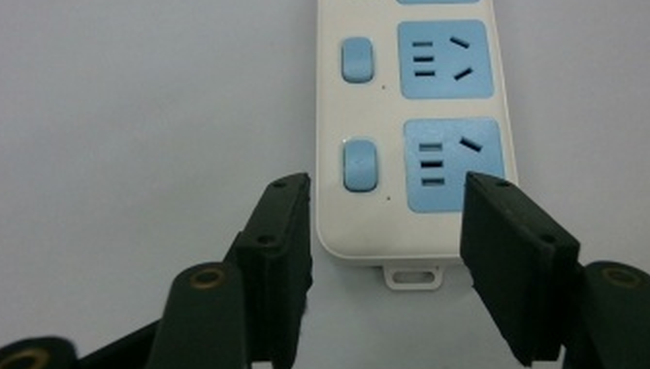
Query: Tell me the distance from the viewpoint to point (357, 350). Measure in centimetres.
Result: Roughly 15.9 cm from the viewpoint.
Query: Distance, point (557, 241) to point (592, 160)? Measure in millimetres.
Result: They're about 131 mm apart.
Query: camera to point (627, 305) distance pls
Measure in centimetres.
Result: It's 6.0 cm away.
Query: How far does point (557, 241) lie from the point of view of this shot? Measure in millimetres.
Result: Approximately 69 mm.
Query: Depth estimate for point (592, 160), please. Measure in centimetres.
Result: Looks like 17.3 cm.
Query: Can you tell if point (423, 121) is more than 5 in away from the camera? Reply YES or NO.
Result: YES
